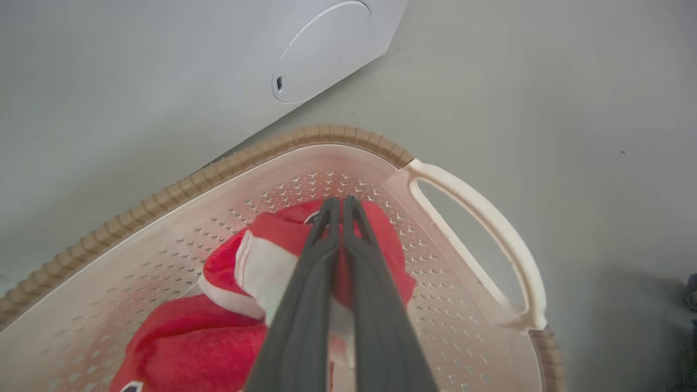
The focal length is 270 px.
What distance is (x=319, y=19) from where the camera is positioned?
20.0 centimetres

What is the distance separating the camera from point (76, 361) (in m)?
0.172

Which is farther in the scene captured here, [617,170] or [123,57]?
[617,170]

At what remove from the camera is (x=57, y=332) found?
6.17 inches

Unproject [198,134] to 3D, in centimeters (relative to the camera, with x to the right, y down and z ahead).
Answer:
(-12.4, -4.6, 22.4)

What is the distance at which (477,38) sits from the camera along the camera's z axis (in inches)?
15.62

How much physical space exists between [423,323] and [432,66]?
0.330 m

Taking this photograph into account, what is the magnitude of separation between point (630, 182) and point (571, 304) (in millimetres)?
209

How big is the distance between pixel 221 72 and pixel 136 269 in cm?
14.7

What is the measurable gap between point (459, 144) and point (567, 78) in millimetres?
226

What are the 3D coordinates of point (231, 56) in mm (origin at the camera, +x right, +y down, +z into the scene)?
(-76, -88, 176)

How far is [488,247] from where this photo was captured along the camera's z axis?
31.4cm

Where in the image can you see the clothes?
(180, 348)

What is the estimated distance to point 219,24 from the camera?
15.1cm

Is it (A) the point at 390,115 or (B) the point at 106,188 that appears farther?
(A) the point at 390,115

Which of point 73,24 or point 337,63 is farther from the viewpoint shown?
point 337,63

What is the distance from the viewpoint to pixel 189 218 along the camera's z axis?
0.564ft

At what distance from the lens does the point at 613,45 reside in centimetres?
42.5
